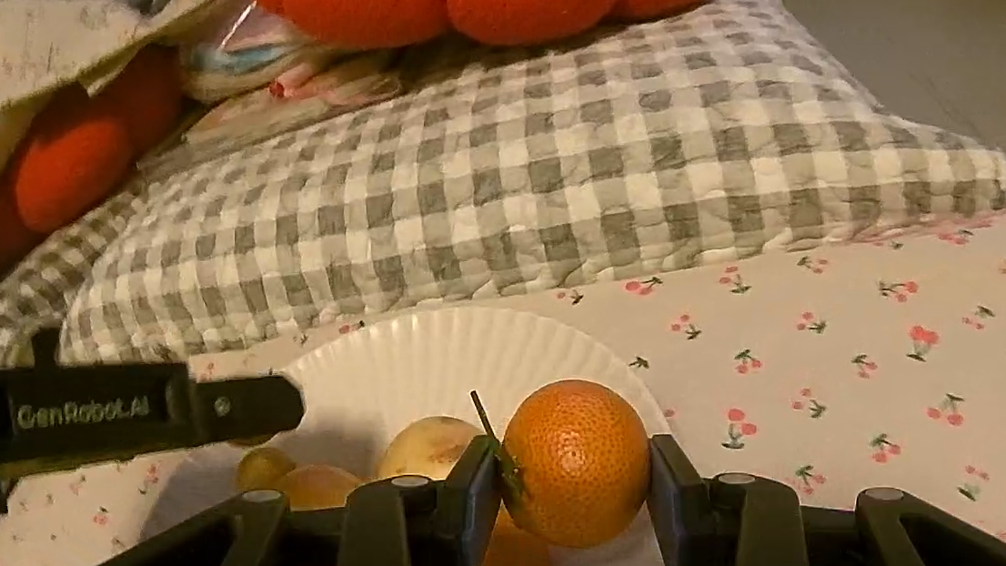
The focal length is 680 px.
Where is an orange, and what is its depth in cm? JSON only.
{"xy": [574, 441], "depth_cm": 12.6}
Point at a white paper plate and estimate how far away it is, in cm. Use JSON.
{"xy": [367, 384], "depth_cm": 26.6}
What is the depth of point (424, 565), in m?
0.095
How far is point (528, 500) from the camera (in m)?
0.127
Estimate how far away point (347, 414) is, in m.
0.262
